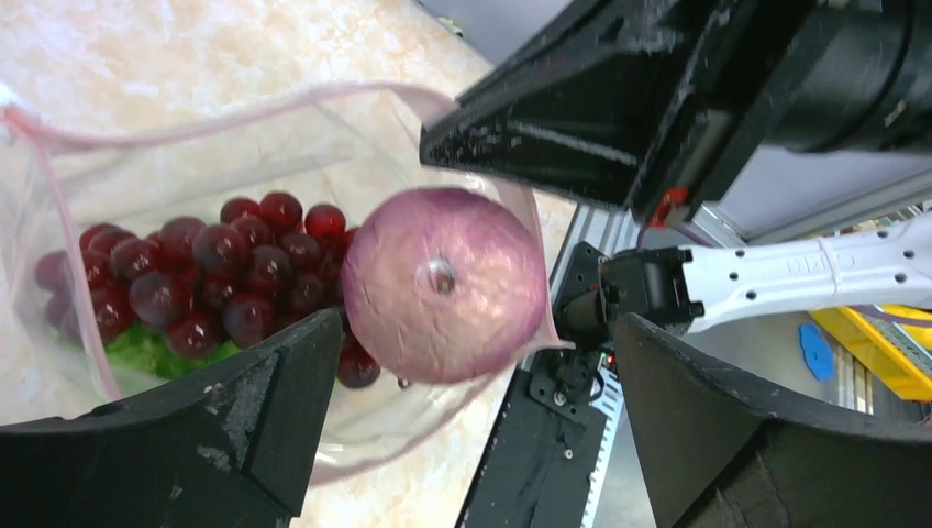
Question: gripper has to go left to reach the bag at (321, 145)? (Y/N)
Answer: Y.

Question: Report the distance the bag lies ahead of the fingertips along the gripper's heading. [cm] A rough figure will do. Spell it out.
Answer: Thirty centimetres.

